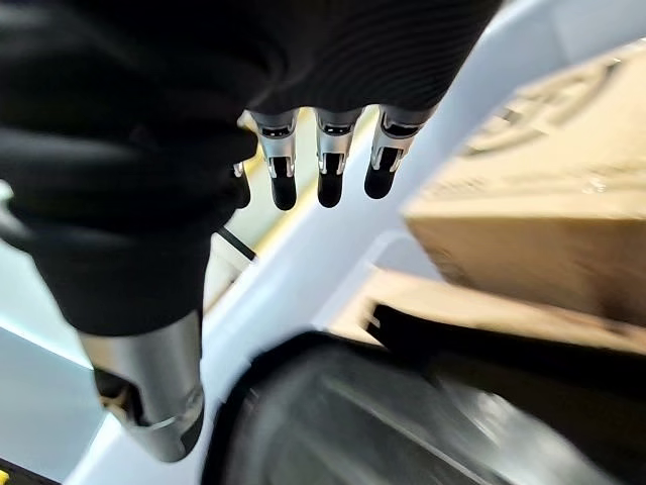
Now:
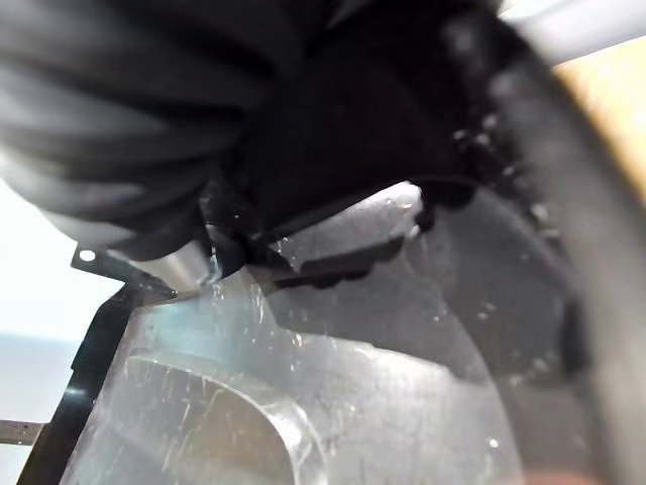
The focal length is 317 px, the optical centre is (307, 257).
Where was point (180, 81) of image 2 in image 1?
on the gripper
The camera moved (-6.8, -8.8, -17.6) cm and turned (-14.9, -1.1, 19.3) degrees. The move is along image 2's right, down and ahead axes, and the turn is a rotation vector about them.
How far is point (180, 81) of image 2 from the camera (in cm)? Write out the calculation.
In image 1: it moves with the camera, so can't triangulate
Depth by eye ≈ 5.3 cm
